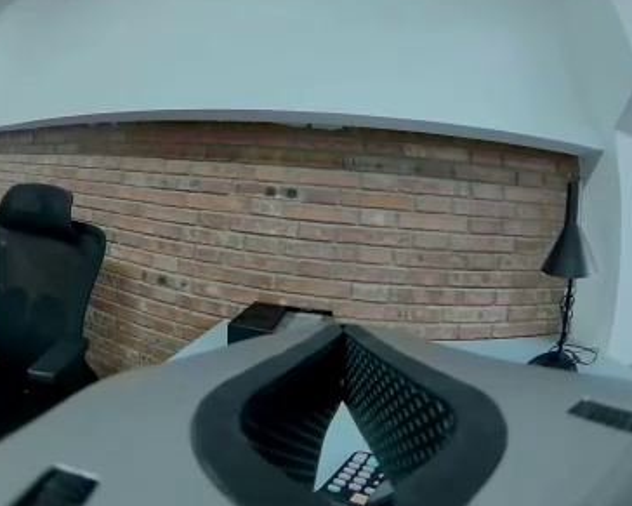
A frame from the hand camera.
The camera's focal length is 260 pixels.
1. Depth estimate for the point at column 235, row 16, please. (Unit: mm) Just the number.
639
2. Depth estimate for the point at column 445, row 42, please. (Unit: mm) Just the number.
564
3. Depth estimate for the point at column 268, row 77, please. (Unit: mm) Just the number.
648
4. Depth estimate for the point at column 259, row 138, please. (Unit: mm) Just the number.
806
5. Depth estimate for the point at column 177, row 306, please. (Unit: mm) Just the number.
904
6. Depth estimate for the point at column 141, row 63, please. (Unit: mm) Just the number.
699
